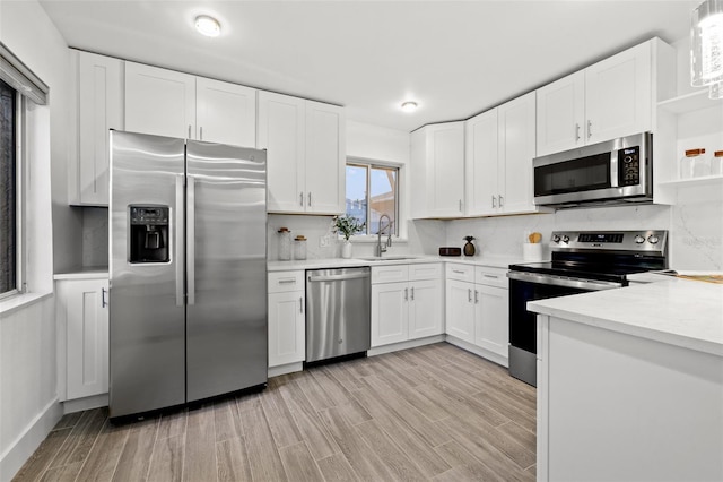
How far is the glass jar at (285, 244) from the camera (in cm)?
331.6
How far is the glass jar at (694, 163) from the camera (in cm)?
211.5
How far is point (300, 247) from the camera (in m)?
3.348
